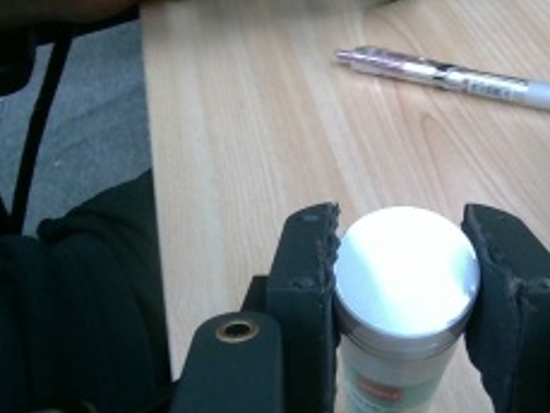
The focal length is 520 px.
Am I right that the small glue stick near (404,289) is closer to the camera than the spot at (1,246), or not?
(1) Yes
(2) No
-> 1
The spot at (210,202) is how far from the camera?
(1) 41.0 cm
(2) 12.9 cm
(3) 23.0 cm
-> 3
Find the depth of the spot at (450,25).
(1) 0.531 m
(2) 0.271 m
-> 2
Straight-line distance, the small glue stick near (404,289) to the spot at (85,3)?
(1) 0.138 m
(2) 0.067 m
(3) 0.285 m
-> 3
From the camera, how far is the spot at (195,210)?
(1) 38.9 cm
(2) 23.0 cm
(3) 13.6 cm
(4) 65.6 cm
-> 2
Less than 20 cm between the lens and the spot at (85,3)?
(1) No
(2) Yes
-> 1
